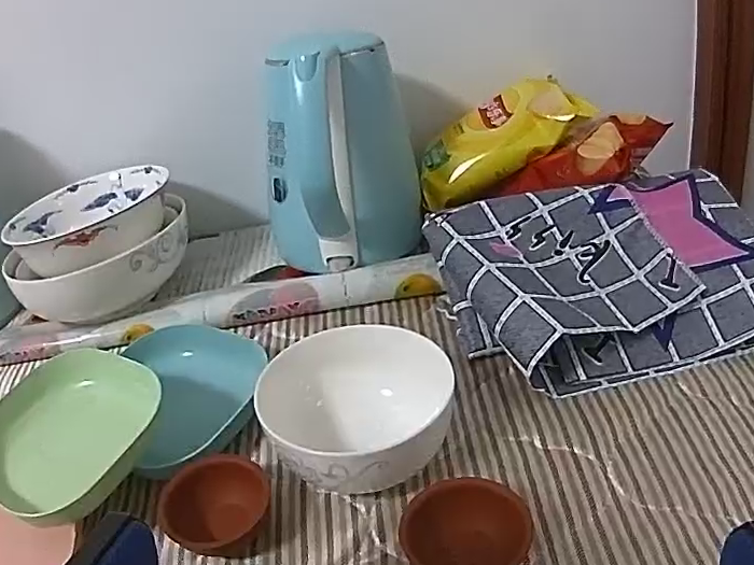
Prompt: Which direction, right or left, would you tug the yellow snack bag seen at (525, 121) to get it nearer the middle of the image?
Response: Left

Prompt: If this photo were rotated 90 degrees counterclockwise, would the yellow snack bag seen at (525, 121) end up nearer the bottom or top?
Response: Top

